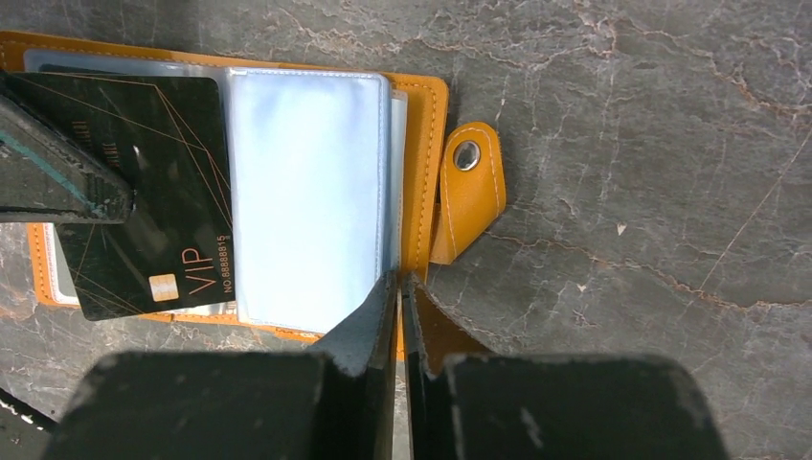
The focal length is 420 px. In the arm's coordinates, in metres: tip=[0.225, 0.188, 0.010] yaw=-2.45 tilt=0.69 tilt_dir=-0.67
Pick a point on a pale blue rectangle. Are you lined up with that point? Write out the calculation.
Pale blue rectangle: pixel (307, 192)
Spot straight below the gripper: (402, 272)
Error right in the image ≈ -0.031 m
Error up in the image ≈ 0.031 m
Image right, in the arm's axes = (cos(yaw), sin(yaw)) = (cos(-2.45), sin(-2.45)) = (-0.770, -0.638)
Image up, in the arm's axes = (-sin(yaw), cos(yaw)) = (0.638, -0.770)
Move = error right × image right + error up × image up = -0.031 × (-0.770, -0.638) + 0.031 × (0.638, -0.770) = (0.044, -0.004) m
Target = tip + move = (0.225, 0.188) + (0.044, -0.004) = (0.269, 0.184) m
Distance to move = √(0.044² + (-0.004)²) = 0.044 m
Lined up (within 0.02 m)? 0.044 ≥ 0.02, so no
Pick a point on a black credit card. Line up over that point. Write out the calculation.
Black credit card: pixel (164, 172)
Spot straight below the gripper: (402, 272)
Error right in the image ≈ -0.076 m
Error up in the image ≈ 0.038 m
Image right, in the arm's axes = (cos(yaw), sin(yaw)) = (cos(-2.45), sin(-2.45)) = (-0.770, -0.638)
Image up, in the arm's axes = (-sin(yaw), cos(yaw)) = (0.638, -0.770)
Move = error right × image right + error up × image up = -0.076 × (-0.770, -0.638) + 0.038 × (0.638, -0.770) = (0.083, 0.019) m
Target = tip + move = (0.225, 0.188) + (0.083, 0.019) = (0.308, 0.207) m
Distance to move = √(0.083² + 0.019²) = 0.085 m
Lined up already (within 0.02 m)? 0.085 ≥ 0.02, so no
